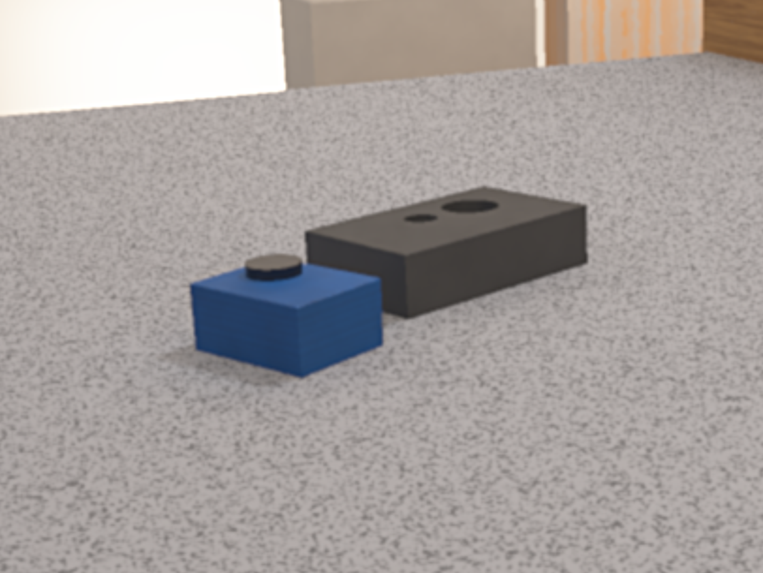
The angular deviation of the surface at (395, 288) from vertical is 0°.
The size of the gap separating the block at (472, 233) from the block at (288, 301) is 3.8 cm.
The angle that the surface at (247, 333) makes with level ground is 90°.
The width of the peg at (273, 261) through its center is 2.8 cm.
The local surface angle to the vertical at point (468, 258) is 0°.
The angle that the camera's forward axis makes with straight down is 74°.
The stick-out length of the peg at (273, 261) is 0.6 cm.
